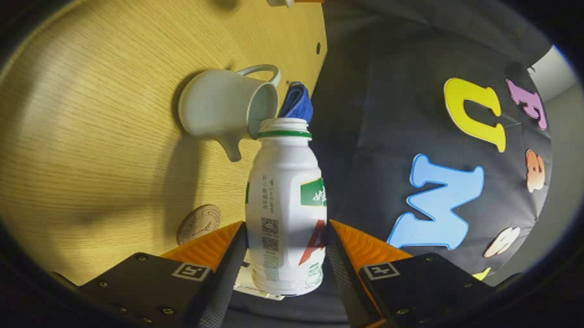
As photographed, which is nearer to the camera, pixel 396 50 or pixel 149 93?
pixel 149 93

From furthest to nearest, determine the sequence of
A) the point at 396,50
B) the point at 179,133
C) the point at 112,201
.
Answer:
1. the point at 396,50
2. the point at 179,133
3. the point at 112,201

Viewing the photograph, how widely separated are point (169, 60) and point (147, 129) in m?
0.07

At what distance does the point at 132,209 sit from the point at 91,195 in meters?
0.05

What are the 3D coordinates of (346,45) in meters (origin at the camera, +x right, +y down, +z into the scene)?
(0.235, -0.538, 0.711)

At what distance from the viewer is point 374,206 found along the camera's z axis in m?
0.60

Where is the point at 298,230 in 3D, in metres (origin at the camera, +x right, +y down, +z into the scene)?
(0.005, 0.046, 0.124)

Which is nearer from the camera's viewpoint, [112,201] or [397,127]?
[112,201]

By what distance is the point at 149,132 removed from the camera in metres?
0.14

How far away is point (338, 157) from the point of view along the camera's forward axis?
0.69m

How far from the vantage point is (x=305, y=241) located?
126 mm

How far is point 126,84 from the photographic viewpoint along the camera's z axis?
10.4 cm

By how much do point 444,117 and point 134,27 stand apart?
892mm

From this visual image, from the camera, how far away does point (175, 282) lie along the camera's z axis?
0.194 ft

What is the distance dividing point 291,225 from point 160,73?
0.535ft

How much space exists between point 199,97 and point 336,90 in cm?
72.5

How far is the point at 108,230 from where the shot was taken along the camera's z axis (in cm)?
10.9

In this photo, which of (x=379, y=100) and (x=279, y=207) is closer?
(x=279, y=207)

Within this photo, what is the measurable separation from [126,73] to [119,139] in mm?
55

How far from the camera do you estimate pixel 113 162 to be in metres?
0.11

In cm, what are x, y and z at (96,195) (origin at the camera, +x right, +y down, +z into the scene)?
(-13.7, 2.6, 9.8)

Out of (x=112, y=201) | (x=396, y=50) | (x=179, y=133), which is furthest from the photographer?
(x=396, y=50)

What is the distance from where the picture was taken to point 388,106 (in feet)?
2.35
